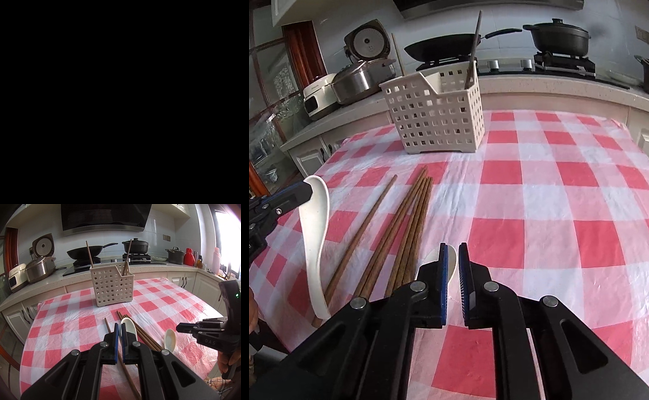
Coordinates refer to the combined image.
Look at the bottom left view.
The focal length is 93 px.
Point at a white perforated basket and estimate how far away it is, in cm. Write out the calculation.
Position in the image: (112, 288)
Opposite edges: (93, 287), (133, 280)
Span in the image = sqrt((133 - 93)^2 + (287 - 280)^2) = 41 px
Real span ≈ 14.2 cm
Depth = focal length * real span / span in the image = 93 * 14.2 / 41 = 32.2 cm
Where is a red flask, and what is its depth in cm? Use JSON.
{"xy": [189, 256], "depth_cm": 82.6}
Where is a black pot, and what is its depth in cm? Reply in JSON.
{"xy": [135, 246], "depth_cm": 67.0}
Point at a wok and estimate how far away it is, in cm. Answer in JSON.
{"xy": [84, 253], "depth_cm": 56.2}
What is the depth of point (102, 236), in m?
0.83
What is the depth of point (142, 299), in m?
0.38
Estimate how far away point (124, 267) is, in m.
0.36
